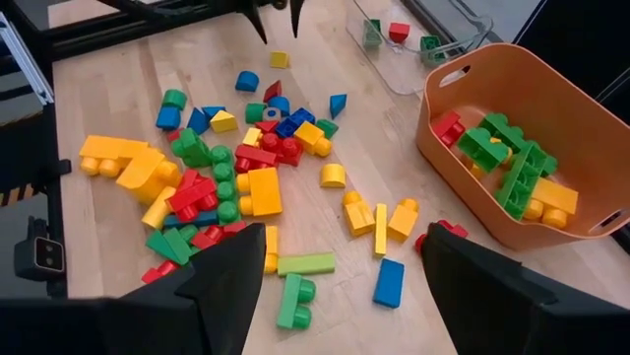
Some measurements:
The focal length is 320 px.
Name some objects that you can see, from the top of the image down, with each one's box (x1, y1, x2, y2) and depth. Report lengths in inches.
- clear plastic container: [346, 0, 492, 95], 23.9 in
- red toy block: [389, 23, 410, 43], 24.6 in
- orange plastic bin: [416, 43, 630, 250], 16.9 in
- yellow toy block: [270, 51, 289, 69], 23.9 in
- blue toy block: [235, 71, 259, 93], 22.4 in
- blue toy block: [330, 94, 347, 119], 20.9 in
- blue toy block: [156, 106, 181, 131], 20.9 in
- yellow toy block: [210, 110, 238, 133], 20.5 in
- yellow toy block: [294, 121, 332, 157], 19.5 in
- green toy block: [458, 127, 509, 173], 18.3 in
- yellow toy block: [79, 135, 149, 178], 19.0 in
- yellow toy block: [116, 148, 181, 204], 17.1 in
- yellow toy block: [320, 164, 346, 188], 18.7 in
- yellow toy block: [236, 168, 283, 216], 17.8 in
- yellow toy block: [343, 191, 375, 237], 17.1 in
- yellow toy block: [388, 198, 419, 243], 17.2 in
- yellow toy block: [374, 203, 387, 257], 17.0 in
- green toy block: [278, 252, 335, 276], 16.7 in
- blue toy block: [373, 258, 405, 309], 15.8 in
- green toy block: [277, 274, 316, 329], 15.6 in

